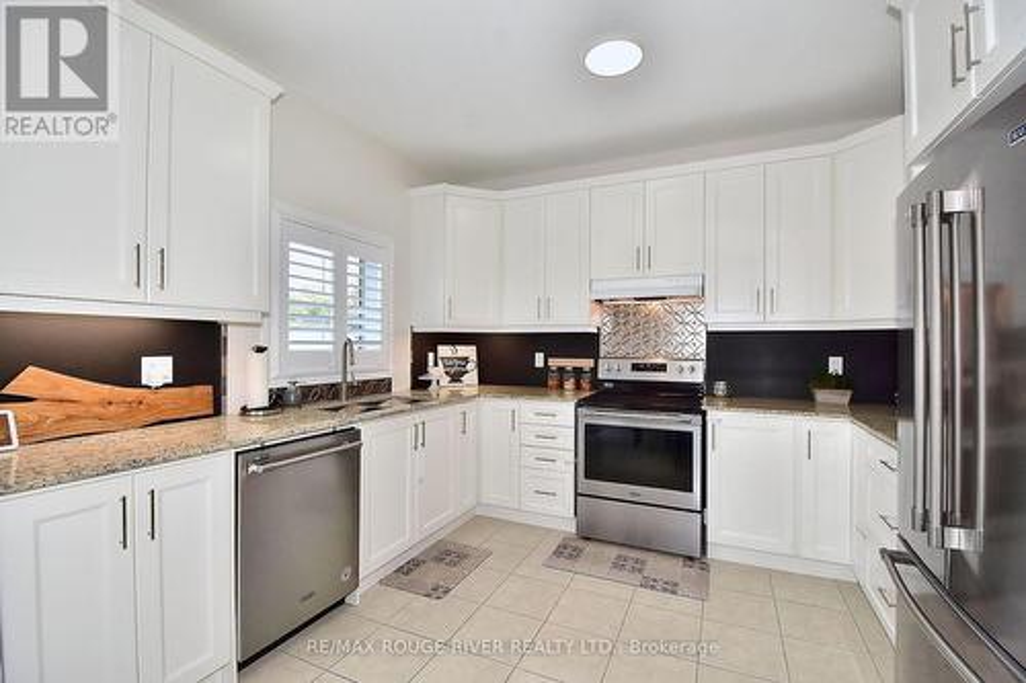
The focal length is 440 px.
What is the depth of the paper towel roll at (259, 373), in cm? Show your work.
Edges: (257, 344), (257, 410)
Physical span: about 33.1 cm
Apparent span = 410 - 344 = 66 px
Depth = focal length * physical span / apparent span = 440 * 33.1 / 66 = 220.7 cm
